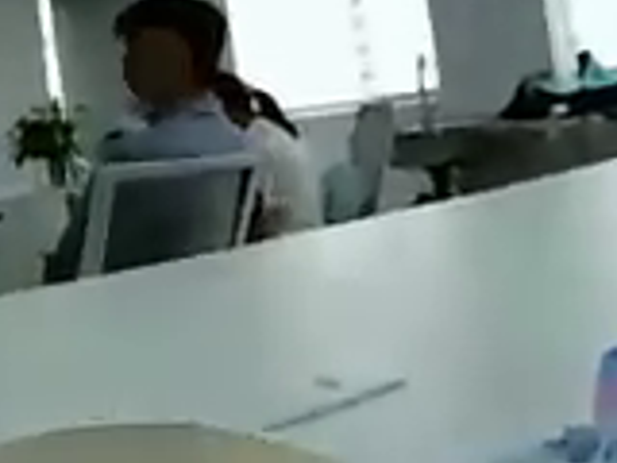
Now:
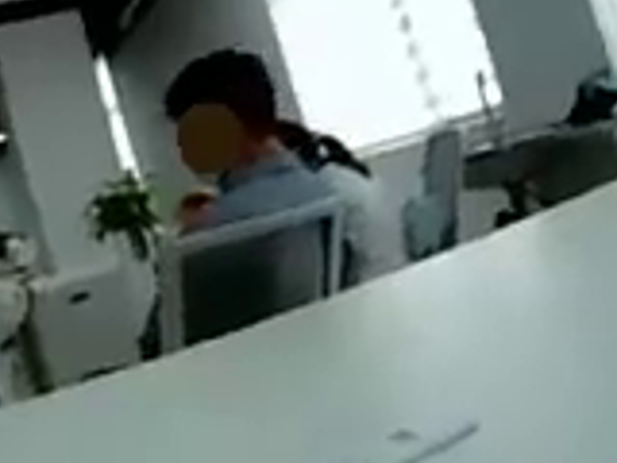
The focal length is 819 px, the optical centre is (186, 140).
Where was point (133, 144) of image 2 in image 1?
[63, 74]
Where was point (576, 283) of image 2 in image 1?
[515, 260]
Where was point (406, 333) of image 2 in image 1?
[336, 286]
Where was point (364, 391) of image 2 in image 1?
[289, 336]
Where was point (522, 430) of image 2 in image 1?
[452, 390]
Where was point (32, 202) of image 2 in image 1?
out of view
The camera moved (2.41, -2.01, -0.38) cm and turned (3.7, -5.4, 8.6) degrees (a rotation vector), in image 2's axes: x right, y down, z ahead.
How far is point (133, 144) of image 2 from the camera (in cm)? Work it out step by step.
Same point in image 1: (63, 74)
Lens distortion: small
Corrected for the turn = (63, 74) rotated by (-3.7, 5.4, -8.6) degrees = (137, 140)
Disparity in x = 137 − 133 = 4 px, too small to triangulate
Depth ≈ 557.8 cm
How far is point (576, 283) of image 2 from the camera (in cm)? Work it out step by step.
Same point in image 1: (515, 260)
Lens distortion: too large to triangulate
Depth ≈ 62.8 cm
